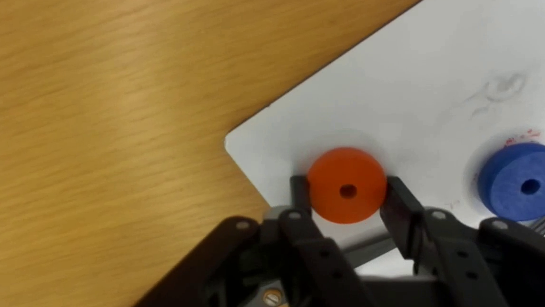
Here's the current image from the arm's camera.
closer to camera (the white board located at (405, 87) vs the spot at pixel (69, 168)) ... the white board located at (405, 87)
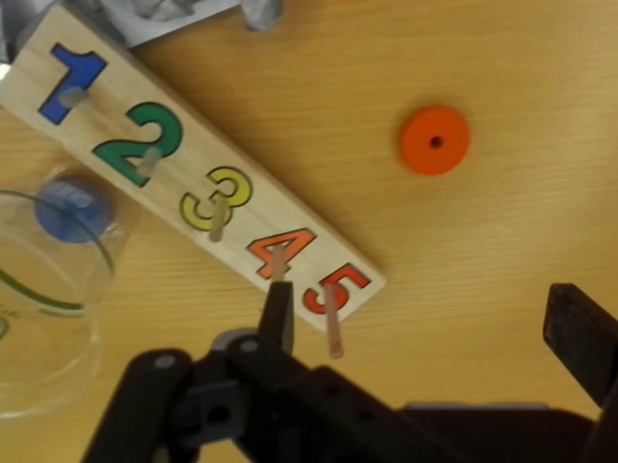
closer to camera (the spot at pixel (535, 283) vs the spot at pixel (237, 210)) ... the spot at pixel (237, 210)
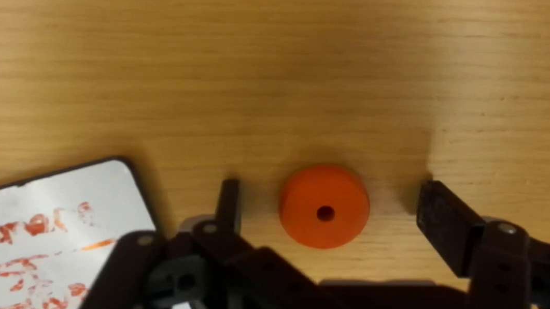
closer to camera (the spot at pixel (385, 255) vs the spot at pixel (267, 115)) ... the spot at pixel (267, 115)
